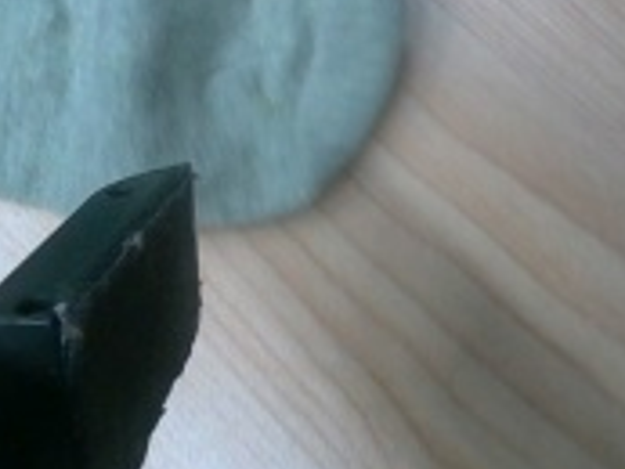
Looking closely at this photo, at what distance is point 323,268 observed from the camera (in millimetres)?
160

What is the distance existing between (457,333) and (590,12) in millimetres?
73

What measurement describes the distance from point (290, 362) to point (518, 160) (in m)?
0.061

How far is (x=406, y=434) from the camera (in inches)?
5.98

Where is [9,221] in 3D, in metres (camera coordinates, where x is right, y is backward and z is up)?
(-0.063, -0.172, 0.003)

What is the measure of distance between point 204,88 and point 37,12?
4.3cm

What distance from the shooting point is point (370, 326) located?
15.6 cm

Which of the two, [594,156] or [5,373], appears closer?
[5,373]

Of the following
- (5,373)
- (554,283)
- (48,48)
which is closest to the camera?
(5,373)

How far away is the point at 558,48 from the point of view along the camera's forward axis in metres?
0.159

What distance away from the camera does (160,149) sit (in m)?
0.162

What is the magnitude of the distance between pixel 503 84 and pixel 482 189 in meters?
0.023

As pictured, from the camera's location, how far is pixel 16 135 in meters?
0.174

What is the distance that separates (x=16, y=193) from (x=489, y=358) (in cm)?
10.5

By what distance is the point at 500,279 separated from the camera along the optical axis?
6.05 inches

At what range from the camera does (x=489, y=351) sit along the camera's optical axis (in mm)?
152

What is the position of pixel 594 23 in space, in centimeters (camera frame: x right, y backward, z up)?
(6.0, -15.9, 4.5)

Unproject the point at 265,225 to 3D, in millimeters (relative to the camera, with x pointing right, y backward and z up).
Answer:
(-9, -163, 2)

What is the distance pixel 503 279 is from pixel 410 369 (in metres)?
0.026

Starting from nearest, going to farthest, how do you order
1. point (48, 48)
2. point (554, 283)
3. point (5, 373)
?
point (5, 373) → point (554, 283) → point (48, 48)

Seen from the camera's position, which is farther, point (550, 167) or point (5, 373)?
point (550, 167)

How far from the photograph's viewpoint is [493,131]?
159 millimetres
